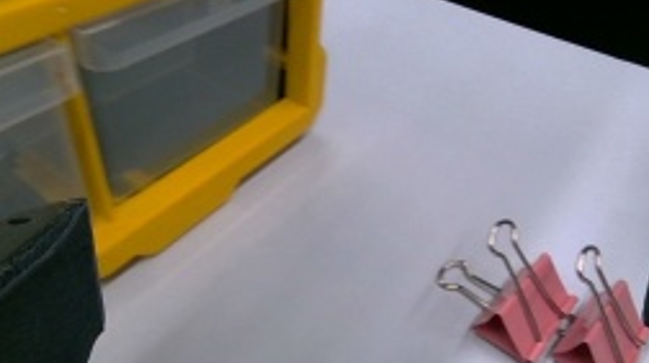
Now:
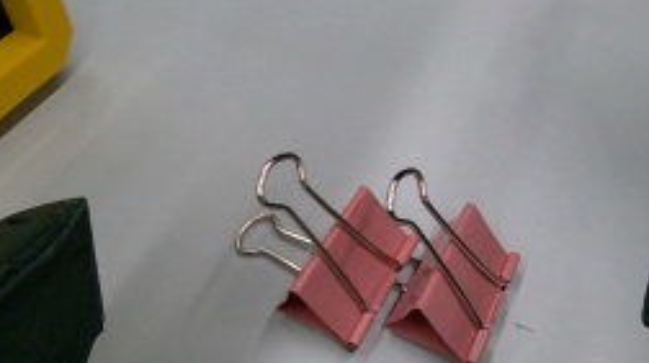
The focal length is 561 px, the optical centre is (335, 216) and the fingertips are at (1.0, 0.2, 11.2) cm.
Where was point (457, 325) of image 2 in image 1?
out of view
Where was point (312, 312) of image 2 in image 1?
[506, 332]
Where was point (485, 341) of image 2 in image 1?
out of view
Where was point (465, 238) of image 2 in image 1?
[619, 304]
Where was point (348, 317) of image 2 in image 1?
[528, 342]
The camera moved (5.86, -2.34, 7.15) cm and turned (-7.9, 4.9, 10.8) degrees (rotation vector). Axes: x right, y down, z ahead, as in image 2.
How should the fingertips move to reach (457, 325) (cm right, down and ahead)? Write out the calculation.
Match in image 1: out of view, so can't triangulate
Depth by eye ≈ 15.8 cm
Right of the camera = (x − centre x) × depth ÷ focal length = (457 − 335) × 15.8 ÷ 561 = 3.4 cm
Down from the camera = (y − centre y) × depth ÷ focal length = (325 − 216) × 15.8 ÷ 561 = 3.1 cm
Offset = (right, down, depth) − fingertips = (3.4, 3.1, 15.8) − (1.0, 0.2, 11.2) = (2.4, 2.9, 4.6) cm
Between the fingers? no
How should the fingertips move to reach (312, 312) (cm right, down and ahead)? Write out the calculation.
Match in image 1: (506, 332)
Lens distortion: small
With the camera's turn undone = (506, 332) rotated by (7.9, -4.9, -10.8) degrees = (464, 224)
Parallax in x = 464 − 312 = 152 px
Pixels from centre = 464 − 335 = 129 px
Depth = (focal length × move right − pixels from centre × move ahead) ÷ parallax = (561 × 5.86 − 129 × 7.15) ÷ 152 = (3287.46 − 922.35) ÷ 152 = 2365.11 ÷ 152 = 15.6 cm
Right of the camera = (x − centre x) × depth ÷ focal length = (312 − 335) × 15.6 ÷ 561 = -0.6 cm
Down from the camera = (y − centre y) × depth ÷ focal length = (312 − 216) × 15.6 ÷ 561 = 2.7 cm
Offset = (right, down, depth) − fingertips = (-0.6, 2.7, 15.6) − (1.0, 0.2, 11.2) = (-1.6, 2.5, 4.4) cm
Between the fingers? no
